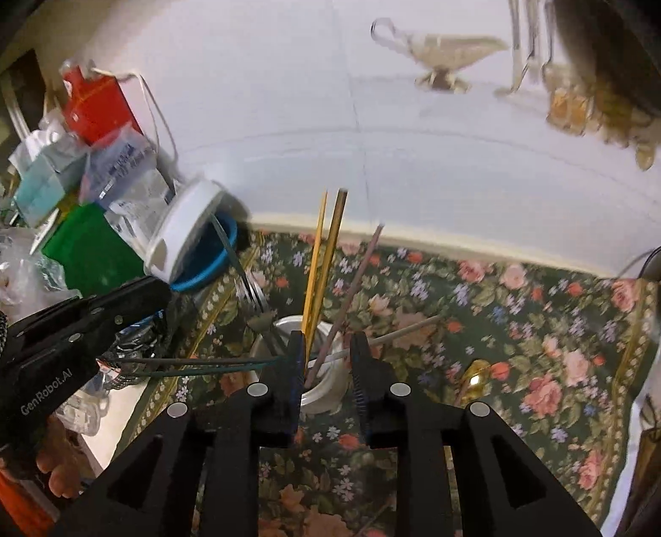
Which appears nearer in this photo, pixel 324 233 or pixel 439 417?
pixel 439 417

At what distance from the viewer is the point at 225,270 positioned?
0.44 m

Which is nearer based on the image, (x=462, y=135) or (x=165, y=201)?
(x=462, y=135)

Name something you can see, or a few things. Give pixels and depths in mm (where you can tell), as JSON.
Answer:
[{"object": "pale chopstick", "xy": [400, 333], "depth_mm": 313}, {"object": "yellow chopsticks", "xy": [314, 265]}, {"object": "green chopstick", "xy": [196, 362]}, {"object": "brown chopstick", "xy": [347, 301]}, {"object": "fork", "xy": [260, 322], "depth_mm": 243}, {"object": "dark floral tablecloth", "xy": [523, 335], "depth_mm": 277}]

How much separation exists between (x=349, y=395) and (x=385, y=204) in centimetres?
25.5

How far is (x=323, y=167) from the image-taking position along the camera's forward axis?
0.34 metres

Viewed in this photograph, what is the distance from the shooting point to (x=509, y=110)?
0.18 metres

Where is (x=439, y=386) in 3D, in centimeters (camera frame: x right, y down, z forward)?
(13.0, 13.9, 26.9)

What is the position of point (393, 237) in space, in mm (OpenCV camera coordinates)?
(93, -46, 381)

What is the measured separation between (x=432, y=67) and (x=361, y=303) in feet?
1.01

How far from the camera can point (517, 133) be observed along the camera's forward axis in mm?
200

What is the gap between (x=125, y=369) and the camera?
300 mm

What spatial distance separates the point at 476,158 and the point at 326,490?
41.0cm

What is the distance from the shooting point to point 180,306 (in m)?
0.38

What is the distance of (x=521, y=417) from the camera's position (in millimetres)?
211

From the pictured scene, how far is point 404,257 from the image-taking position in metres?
0.38

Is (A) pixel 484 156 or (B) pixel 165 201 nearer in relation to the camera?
(A) pixel 484 156

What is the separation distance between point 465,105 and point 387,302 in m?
0.27
